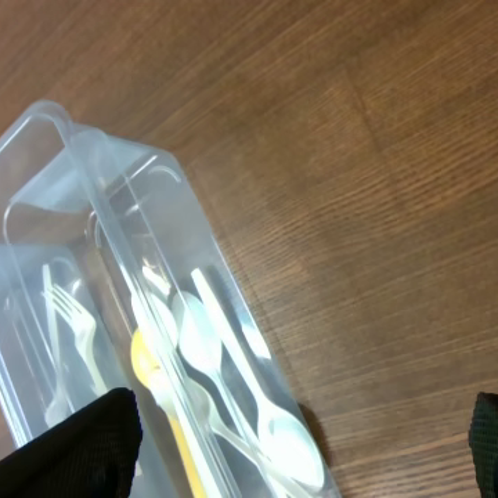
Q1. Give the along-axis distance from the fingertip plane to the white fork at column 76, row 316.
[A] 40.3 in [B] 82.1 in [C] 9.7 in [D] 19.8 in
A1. C

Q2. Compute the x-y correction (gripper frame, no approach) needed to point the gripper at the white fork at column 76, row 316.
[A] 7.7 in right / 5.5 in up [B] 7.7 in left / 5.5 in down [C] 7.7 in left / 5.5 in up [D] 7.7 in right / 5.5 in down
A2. B

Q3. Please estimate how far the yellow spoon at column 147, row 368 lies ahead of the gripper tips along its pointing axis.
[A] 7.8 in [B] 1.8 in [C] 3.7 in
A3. A

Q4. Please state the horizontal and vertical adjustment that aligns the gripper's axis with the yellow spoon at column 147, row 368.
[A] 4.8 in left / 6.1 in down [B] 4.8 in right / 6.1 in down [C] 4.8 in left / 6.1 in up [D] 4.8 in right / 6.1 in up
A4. A

